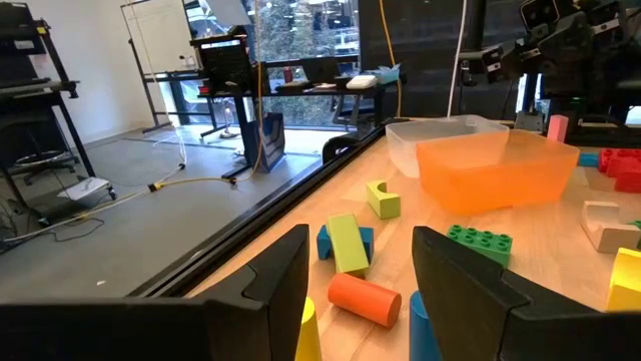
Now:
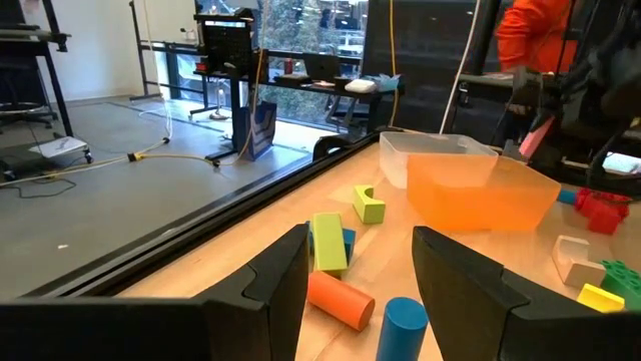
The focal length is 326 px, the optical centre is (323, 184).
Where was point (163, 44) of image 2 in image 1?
[166, 74]
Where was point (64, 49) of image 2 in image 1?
[75, 95]
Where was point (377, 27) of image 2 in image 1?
[369, 20]
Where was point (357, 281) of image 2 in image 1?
[380, 278]
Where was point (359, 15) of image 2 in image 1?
[350, 12]
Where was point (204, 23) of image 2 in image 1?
[201, 47]
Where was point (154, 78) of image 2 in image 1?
[162, 108]
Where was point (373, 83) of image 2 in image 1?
[373, 77]
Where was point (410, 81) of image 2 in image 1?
[411, 69]
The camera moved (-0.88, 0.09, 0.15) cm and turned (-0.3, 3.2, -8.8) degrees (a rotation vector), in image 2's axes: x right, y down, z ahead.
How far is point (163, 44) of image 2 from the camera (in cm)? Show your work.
In image 1: (166, 74)
Lens distortion: small
Without the rotation = (166, 74) rotated by (0.3, -3.2, 8.8) degrees = (162, 44)
Shift in x = 162 - 163 = -1 px, too small to triangulate
Depth by eye: about 378.2 cm
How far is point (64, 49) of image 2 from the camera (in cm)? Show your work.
In image 1: (75, 95)
Lens distortion: small
Without the rotation = (75, 95) rotated by (0.3, -3.2, 8.8) degrees = (62, 49)
Shift in x = 62 - 64 = -2 px, too small to triangulate
Depth by eye: about 222.7 cm
